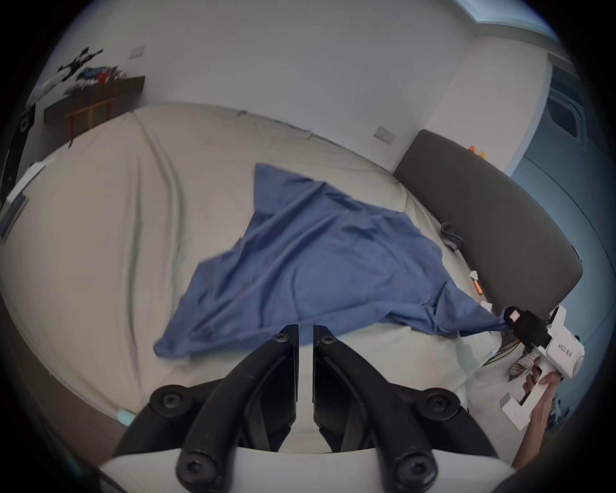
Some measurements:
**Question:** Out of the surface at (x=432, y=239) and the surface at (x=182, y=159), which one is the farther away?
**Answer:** surface at (x=432, y=239)

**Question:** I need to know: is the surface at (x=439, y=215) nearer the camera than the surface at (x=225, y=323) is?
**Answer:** No.

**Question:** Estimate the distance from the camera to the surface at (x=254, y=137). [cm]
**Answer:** 65.2

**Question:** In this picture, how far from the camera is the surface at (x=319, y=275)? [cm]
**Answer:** 28.0

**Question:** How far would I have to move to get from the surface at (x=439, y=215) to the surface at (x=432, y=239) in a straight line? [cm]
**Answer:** 41.1

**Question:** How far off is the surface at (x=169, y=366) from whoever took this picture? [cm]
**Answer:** 11.9

